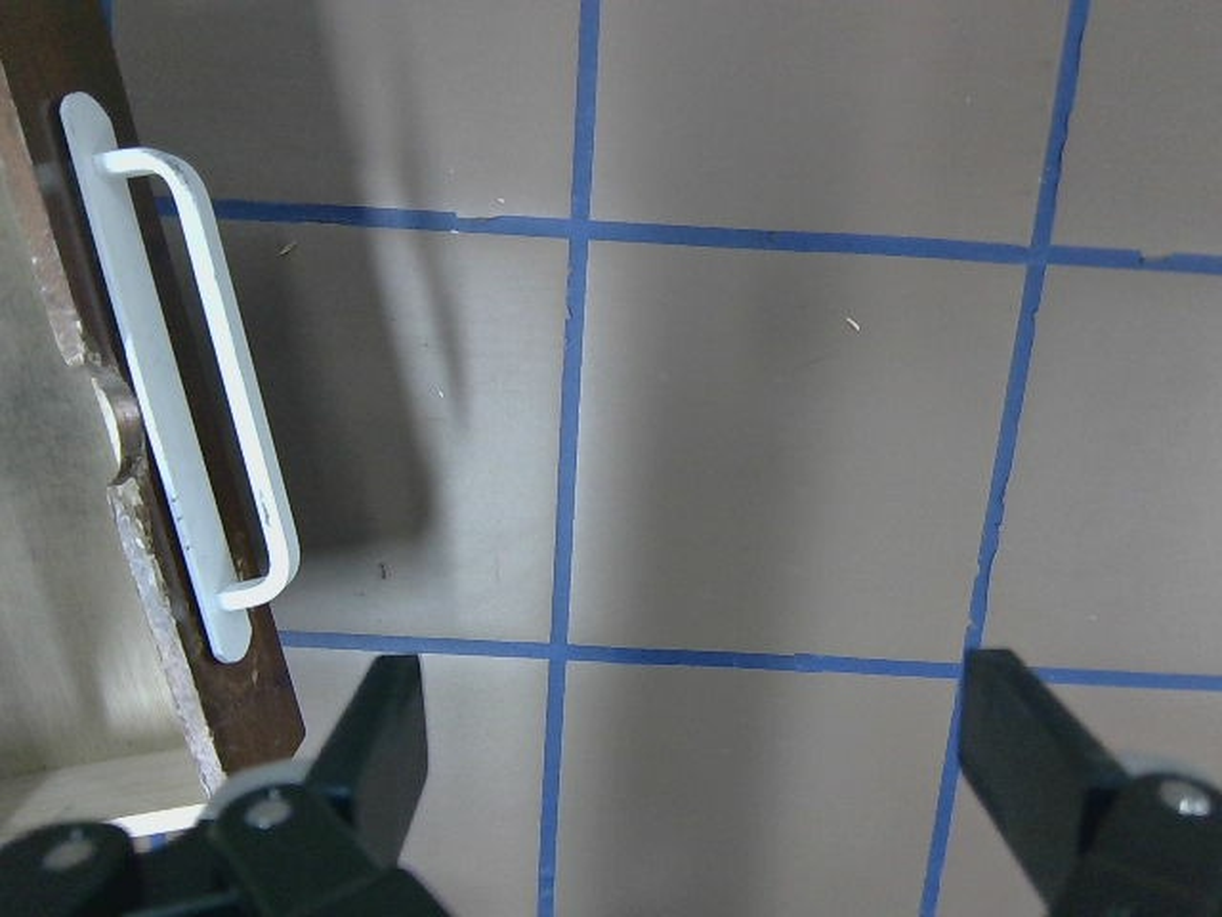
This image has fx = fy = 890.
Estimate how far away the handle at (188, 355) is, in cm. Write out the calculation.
Physical size ≈ 16.4 cm
Opposite edges: (131, 147), (257, 603)
Size in the image = √((257 - 131)² + (603 - 147)²) = 473 px
Depth = focal length · physical size / size in the image = 890 · 16.4 / 473 = 30.9 cm
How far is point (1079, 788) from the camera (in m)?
0.108
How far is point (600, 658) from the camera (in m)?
0.517
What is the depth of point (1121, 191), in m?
0.455
